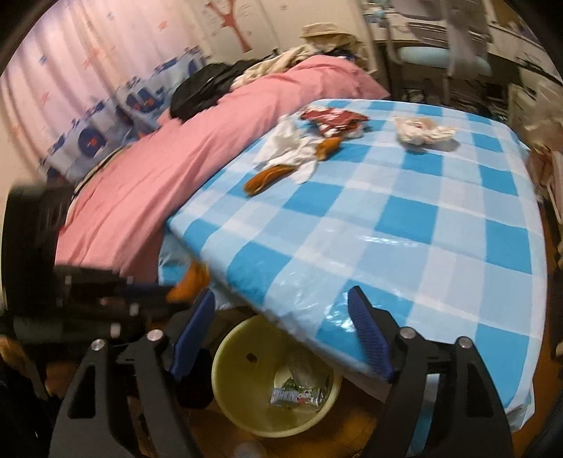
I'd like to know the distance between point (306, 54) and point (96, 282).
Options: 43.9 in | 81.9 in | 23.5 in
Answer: 43.9 in
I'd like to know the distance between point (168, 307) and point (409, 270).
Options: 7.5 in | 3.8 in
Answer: 7.5 in
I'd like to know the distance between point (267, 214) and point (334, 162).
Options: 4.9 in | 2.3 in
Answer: 4.9 in
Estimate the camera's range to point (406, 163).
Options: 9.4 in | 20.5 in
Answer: 9.4 in
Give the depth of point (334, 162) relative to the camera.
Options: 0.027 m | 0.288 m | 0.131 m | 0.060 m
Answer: 0.288 m
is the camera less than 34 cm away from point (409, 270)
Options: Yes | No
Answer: Yes
